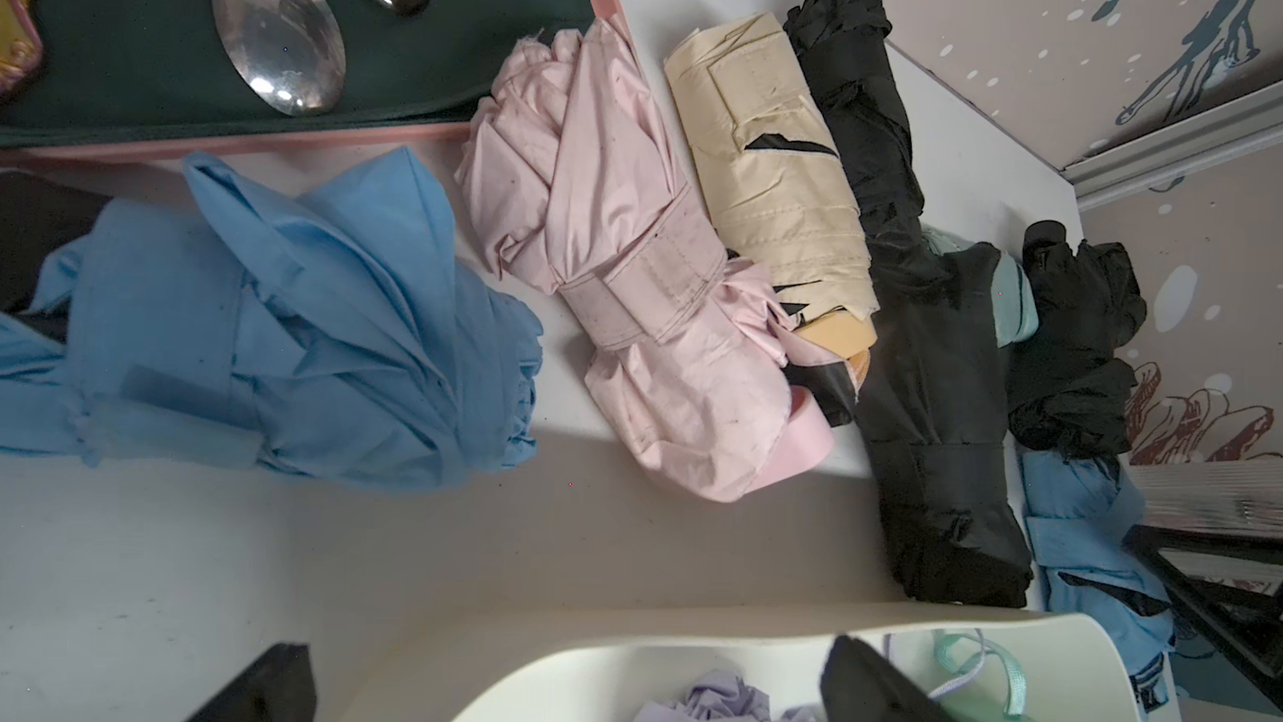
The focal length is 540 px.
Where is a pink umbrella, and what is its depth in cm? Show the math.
Position in the image: (635, 280)
Opposite edges: (501, 68), (772, 483)
Size in pixels = sqrt((772 - 501)^2 + (483 - 68)^2) = 496 px
Real size ≈ 17.3 cm
Distance = focal length * real size / size in pixels = 540 * 17.3 / 496 = 18.8 cm
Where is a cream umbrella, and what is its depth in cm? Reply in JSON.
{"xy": [767, 164], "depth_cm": 25.6}
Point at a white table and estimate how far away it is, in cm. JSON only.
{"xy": [62, 595], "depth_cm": 13.6}
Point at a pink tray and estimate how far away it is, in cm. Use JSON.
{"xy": [143, 147], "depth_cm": 15.4}
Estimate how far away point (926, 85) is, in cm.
44.8
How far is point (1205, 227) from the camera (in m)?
0.546
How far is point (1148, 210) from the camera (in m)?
0.586
